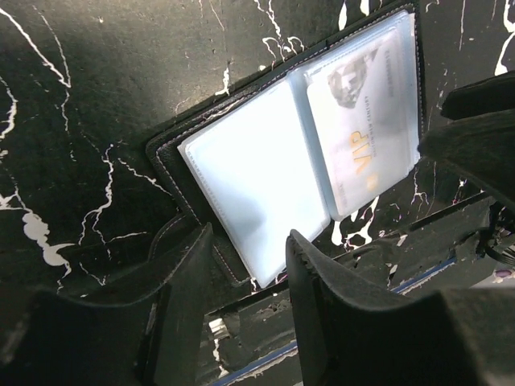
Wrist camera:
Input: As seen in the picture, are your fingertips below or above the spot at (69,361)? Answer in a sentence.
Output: The fingertips appear above the spot at (69,361) in the picture.
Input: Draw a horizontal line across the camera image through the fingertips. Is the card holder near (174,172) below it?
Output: No.
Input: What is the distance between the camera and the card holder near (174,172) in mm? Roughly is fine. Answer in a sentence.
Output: The camera is separated from the card holder near (174,172) by 146 millimeters.
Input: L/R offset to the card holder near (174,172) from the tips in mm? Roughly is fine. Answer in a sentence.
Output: The side offset from the fingertips to the card holder near (174,172) works out to 34 millimeters to the left.
